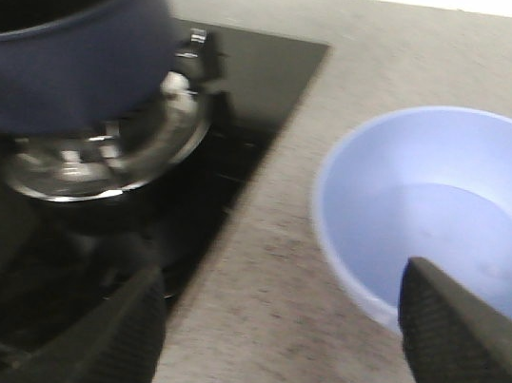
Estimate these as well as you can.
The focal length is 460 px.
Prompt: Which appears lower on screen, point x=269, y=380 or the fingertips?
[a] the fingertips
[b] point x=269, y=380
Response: [b]

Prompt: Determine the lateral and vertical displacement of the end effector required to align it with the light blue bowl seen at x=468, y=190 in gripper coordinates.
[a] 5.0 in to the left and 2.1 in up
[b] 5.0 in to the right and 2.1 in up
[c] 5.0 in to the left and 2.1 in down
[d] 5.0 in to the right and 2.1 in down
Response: [d]

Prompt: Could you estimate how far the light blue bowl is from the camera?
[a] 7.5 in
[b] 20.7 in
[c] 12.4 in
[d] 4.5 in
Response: [c]

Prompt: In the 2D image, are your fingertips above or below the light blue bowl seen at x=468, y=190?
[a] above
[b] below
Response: [b]

